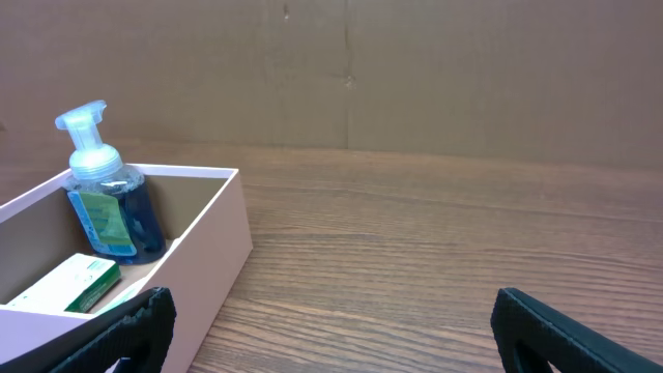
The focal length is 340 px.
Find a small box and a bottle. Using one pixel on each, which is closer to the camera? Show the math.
Small box: at (197, 197), depth ≈ 36.9 cm
Bottle: at (105, 184), depth ≈ 32.6 cm
Compare the depths: 32.6 < 36.9
Answer: bottle
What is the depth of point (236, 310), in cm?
31.6
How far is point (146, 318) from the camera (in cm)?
8.4
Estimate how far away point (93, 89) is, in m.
0.678
